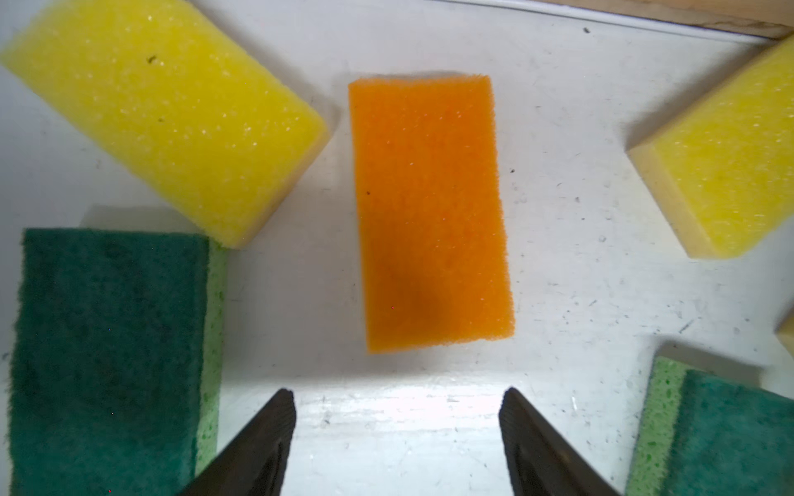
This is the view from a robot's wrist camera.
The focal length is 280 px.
If the photo is flipped horizontally, on which side of the orange sponge at (431, 228) would the yellow sponge at (133, 66) appear: right or left?
Options: left | right
right
Does a rightward nudge carry the dark green sponge at (117, 362) away from the centre or toward the centre of the image?
Options: toward the centre | away from the centre
toward the centre
Knock the yellow sponge at (133, 66) into the orange sponge at (431, 228): which way does the orange sponge at (431, 228) go on camera, left or right?
Options: right | left
right
Viewing this photo on a small screen that starts at the top and scrolls down, which of the yellow sponge at (133, 66) or the orange sponge at (431, 228) comes into view last?
Options: the orange sponge | the yellow sponge
the orange sponge
